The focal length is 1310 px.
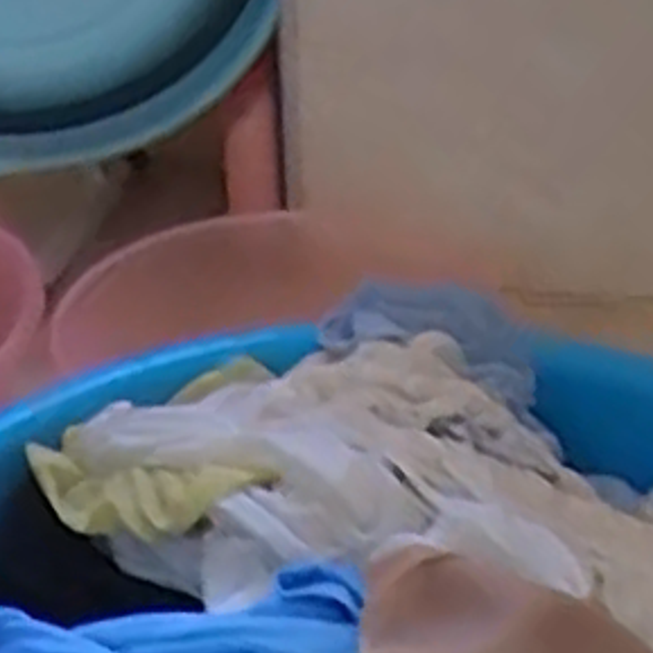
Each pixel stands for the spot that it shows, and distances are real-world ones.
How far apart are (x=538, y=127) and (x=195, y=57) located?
292 mm

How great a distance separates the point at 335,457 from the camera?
536 mm

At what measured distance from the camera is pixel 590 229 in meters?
1.051

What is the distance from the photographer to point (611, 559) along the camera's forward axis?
1.658ft

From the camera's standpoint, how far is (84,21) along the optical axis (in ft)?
3.328

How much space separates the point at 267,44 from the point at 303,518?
0.549m

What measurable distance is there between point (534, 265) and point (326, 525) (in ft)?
2.054

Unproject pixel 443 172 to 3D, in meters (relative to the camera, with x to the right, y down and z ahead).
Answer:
(0.109, -0.142, 1.210)

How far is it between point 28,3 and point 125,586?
0.596 metres

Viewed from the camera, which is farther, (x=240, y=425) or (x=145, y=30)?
(x=145, y=30)

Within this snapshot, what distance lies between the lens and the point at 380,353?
627 mm

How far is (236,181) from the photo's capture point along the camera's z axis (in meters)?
1.075

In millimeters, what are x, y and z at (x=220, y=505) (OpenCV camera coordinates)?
(-44, 74, 539)

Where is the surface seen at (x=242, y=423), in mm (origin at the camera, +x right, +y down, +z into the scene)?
(-37, 44, 585)

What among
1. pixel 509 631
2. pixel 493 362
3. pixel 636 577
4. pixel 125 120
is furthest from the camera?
pixel 125 120

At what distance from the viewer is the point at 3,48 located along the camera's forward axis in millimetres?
1011

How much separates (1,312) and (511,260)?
18.33 inches

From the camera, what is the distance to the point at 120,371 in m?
0.648

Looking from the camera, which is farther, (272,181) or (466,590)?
(272,181)

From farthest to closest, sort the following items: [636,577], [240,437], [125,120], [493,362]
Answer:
[125,120]
[493,362]
[240,437]
[636,577]

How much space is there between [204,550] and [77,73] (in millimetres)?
548

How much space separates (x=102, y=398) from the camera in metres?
0.639

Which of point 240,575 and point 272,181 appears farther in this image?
point 272,181
